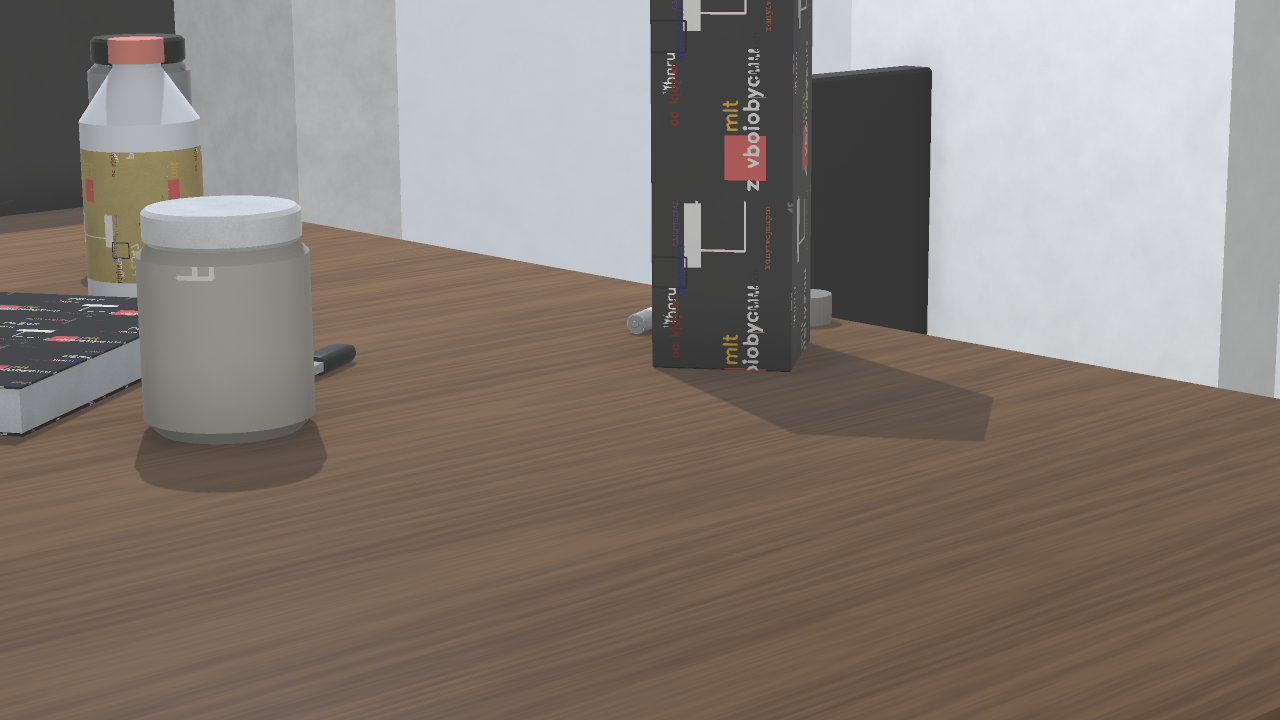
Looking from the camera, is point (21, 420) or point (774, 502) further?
point (21, 420)

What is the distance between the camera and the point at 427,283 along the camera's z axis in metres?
1.352

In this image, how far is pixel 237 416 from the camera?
97.0cm

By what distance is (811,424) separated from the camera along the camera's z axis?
100.5cm

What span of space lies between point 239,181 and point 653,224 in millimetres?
2488

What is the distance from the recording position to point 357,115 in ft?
11.317

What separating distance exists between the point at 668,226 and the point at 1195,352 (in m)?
1.501

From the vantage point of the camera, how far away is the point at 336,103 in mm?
3421

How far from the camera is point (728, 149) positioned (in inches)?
42.98

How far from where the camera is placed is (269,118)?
342.6cm

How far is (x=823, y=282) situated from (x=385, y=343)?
58.41 inches

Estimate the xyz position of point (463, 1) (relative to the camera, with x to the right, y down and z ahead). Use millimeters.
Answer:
(-366, -743, 4843)

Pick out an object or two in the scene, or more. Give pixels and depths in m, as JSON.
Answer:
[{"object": "USB stick", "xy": [332, 358], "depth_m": 1.112}, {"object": "bottle", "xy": [133, 159], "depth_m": 1.258}]

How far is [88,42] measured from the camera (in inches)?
65.08

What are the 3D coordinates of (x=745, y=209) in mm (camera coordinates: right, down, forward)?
(49, -71, 1096)

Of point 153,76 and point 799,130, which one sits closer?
point 799,130

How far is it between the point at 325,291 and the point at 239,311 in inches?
14.49
